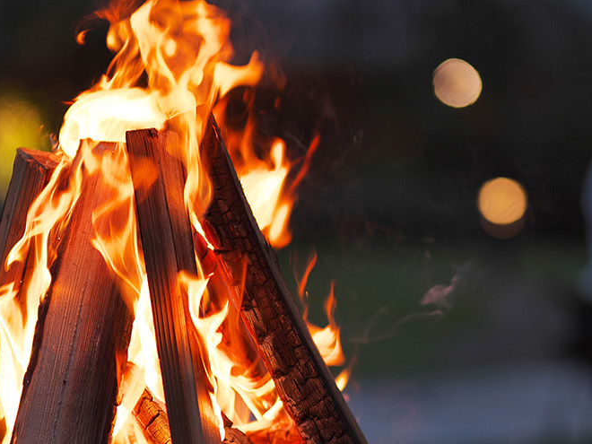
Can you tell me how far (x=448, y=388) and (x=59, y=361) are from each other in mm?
6827

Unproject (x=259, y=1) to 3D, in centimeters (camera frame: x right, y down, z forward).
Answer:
(-19, -120, 859)

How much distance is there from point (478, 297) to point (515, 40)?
548 centimetres

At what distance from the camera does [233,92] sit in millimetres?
2891

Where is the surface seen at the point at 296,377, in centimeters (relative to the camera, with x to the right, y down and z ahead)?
(0, 22, 224)

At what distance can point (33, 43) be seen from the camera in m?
8.15

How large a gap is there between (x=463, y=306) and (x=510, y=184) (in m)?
5.29

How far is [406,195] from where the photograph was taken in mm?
17410

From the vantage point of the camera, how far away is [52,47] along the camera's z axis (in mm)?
8312

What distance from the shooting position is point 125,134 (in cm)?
228

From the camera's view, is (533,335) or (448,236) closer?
(533,335)

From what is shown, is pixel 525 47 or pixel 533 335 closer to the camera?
pixel 525 47

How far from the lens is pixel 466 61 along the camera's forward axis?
8.70m

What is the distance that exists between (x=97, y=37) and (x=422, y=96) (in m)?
2.11

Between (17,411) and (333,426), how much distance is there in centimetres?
45

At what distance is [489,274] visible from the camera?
15.4 meters

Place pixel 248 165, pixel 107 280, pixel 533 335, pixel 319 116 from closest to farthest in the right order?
1. pixel 107 280
2. pixel 248 165
3. pixel 319 116
4. pixel 533 335

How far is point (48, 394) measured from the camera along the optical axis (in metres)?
2.21

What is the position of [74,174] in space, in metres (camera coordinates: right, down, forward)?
(-0.33, -0.07, 2.35)

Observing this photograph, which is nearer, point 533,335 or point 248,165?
point 248,165

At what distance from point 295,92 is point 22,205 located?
7.24 ft

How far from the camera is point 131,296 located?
7.37ft

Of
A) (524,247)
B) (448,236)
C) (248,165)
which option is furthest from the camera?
(524,247)
